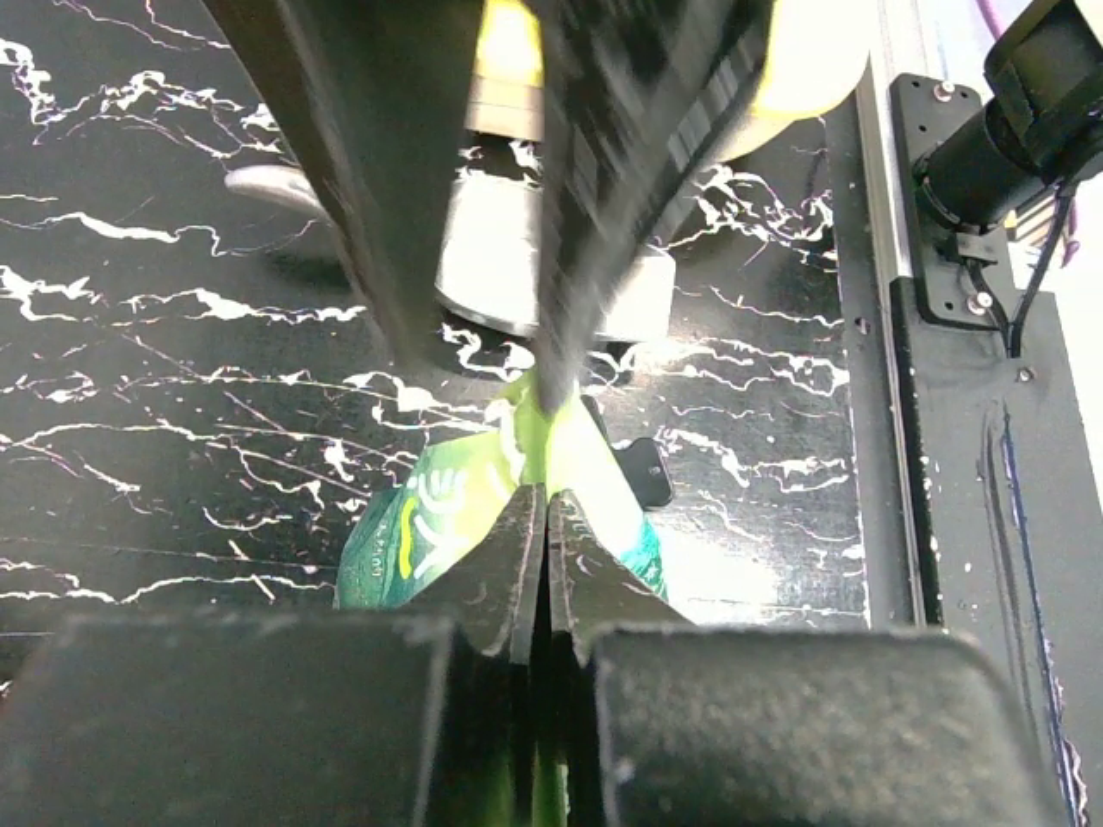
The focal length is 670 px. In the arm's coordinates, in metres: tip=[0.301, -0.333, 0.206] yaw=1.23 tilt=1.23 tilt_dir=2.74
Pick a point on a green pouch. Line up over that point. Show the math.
Green pouch: pixel (419, 526)
Spot straight below the gripper: (479, 597)
Offset right in the image ≈ -0.028 m
Offset up in the image ≈ 0.004 m
Image right, in the arm's axes = (cos(yaw), sin(yaw)) = (cos(1.23), sin(1.23)) = (0.334, 0.942)
Image up, in the arm's axes = (-sin(yaw), cos(yaw)) = (-0.942, 0.334)
Move = offset right * image right + offset up * image up = -0.028 * (0.334, 0.942) + 0.004 * (-0.942, 0.334) = (-0.013, -0.025) m
New position = tip + move = (0.301, -0.333) + (-0.013, -0.025) = (0.288, -0.358) m
Distance to move = sqrt((-0.013)^2 + (-0.025)^2) = 0.028 m
Lined up already (within 0.02 m)? 0.028 >= 0.02, so no
